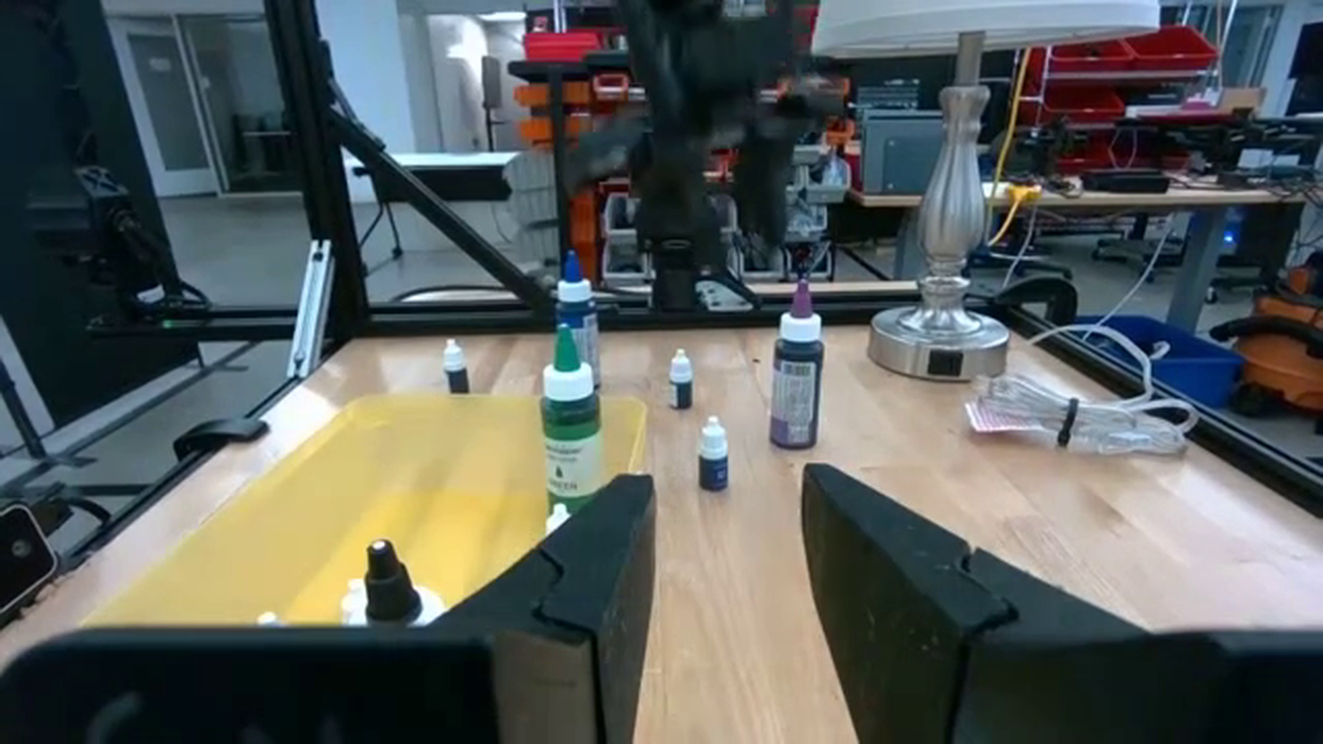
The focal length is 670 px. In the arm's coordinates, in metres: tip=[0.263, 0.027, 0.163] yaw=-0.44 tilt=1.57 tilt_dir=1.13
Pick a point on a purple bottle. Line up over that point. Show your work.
Purple bottle: at (796, 362)
Going straight down, the gripper lands: below the image
Gap right in the image ≈ 0.075 m
Gap up in the image ≈ 0.337 m
Image right, in the arm's axes = (cos(yaw), sin(yaw)) = (cos(-0.44), sin(-0.44)) = (0.905, -0.426)
Image up, in the arm's axes = (-sin(yaw), cos(yaw)) = (0.426, 0.905)
Move = gap right · image right + gap up · image up = 0.075 · (0.905, -0.426) + 0.337 · (0.426, 0.905) = (0.211, 0.273) m
Target = tip + move = (0.263, 0.027) + (0.211, 0.273) = (0.474, 0.300) m
Distance to move = √(0.211² + 0.273²) = 0.345 m
Lined up before moving (within 0.02 m)? 0.345 ≥ 0.02, so no
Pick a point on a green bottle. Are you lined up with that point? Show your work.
Green bottle: at (571, 412)
Going straight down, the gripper lands: below the image
Gap right in the image ≈ -0.066 m
Gap up in the image ≈ 0.239 m
Image right, in the arm's axes = (cos(yaw), sin(yaw)) = (cos(-0.44), sin(-0.44)) = (0.905, -0.426)
Image up, in the arm's axes = (-sin(yaw), cos(yaw)) = (0.426, 0.905)
Move = gap right · image right + gap up · image up = -0.066 · (0.905, -0.426) + 0.239 · (0.426, 0.905) = (0.042, 0.244) m
Target = tip + move = (0.263, 0.027) + (0.042, 0.244) = (0.305, 0.271) m
Distance to move = √(0.042² + 0.244²) = 0.248 m
Lined up (within 0.02 m)? 0.248 ≥ 0.02, so no
